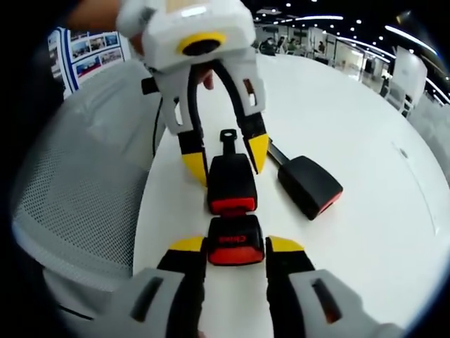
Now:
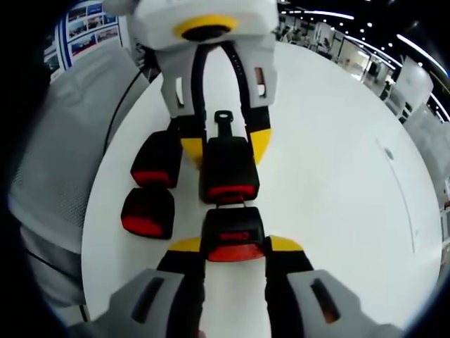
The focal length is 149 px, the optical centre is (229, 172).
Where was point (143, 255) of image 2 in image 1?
[230, 284]
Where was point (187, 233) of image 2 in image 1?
hidden
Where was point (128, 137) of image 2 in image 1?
[174, 161]
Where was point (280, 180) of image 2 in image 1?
hidden
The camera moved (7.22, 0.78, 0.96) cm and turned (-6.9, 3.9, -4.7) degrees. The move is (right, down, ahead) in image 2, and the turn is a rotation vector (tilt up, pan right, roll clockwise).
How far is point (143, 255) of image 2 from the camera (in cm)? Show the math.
Same point in image 1: (230, 284)
Lens distortion: too large to triangulate
Estimated depth ≈ 11.6 cm
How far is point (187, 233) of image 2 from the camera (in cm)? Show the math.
Same point in image 1: hidden, so can't triangulate
Estimated depth ≈ 13.3 cm
